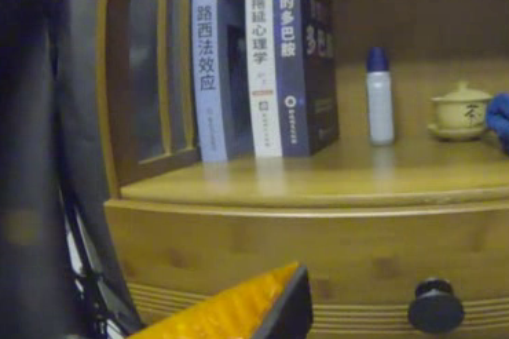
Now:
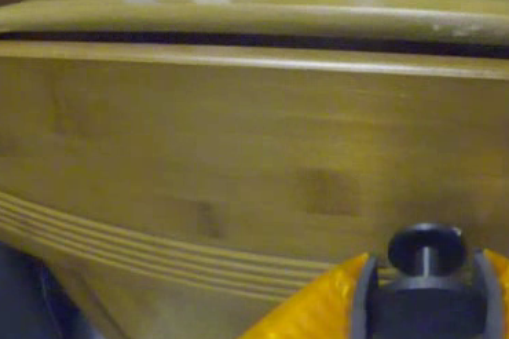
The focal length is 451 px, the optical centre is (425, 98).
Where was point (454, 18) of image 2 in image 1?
[437, 197]
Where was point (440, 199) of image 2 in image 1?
[441, 288]
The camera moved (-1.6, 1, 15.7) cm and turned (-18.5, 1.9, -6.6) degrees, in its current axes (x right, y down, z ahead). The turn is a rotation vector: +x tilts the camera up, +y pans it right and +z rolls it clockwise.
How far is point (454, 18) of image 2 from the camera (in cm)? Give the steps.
In image 1: (437, 197)
Lens distortion: too large to triangulate
Estimated depth ≈ 15.9 cm
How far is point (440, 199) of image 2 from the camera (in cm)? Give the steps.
In image 1: (441, 288)
Lens distortion: too large to triangulate
Estimated depth ≈ 15.5 cm
